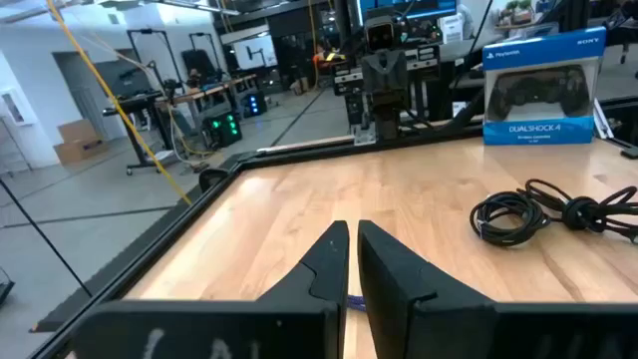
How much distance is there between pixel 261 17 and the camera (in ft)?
19.327

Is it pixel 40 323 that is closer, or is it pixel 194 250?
pixel 194 250

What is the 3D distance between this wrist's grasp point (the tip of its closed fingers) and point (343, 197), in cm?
44.2

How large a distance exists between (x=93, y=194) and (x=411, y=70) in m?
4.526

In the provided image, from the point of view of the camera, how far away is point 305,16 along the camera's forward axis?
603.9 cm

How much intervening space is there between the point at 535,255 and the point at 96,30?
668.4cm

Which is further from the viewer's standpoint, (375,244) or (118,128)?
(118,128)

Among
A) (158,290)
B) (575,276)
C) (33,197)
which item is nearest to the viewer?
(575,276)

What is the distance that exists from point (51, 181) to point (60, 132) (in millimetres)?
951

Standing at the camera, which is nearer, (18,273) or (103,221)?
(18,273)

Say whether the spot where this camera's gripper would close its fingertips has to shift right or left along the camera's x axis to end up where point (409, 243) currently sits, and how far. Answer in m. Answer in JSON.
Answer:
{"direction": "right", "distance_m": 0.097}

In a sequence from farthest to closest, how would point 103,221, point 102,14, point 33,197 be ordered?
point 102,14 → point 33,197 → point 103,221

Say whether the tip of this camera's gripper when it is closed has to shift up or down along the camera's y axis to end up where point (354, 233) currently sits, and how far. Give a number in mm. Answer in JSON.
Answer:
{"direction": "down", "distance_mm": 51}

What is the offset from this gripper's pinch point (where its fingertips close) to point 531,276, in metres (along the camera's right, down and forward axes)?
(0.193, 0.072, 0.199)

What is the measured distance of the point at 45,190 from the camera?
4561mm

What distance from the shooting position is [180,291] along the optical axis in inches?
15.66

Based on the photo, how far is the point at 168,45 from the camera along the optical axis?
512.5 cm

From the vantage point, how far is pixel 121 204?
338.5 cm

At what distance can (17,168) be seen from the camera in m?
5.344

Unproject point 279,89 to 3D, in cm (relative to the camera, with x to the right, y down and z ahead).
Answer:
(-84.4, -187.4, 647.3)

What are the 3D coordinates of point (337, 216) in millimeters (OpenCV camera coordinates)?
(24, 52, 495)

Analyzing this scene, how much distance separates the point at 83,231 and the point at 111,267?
1029 millimetres

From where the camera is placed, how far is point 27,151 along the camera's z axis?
5247 mm

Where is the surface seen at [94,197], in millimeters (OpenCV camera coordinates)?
(-2705, 180, 3804)

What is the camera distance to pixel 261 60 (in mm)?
6007

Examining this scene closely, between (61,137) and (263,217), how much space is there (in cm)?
646.8

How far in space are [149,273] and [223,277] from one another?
0.127 metres
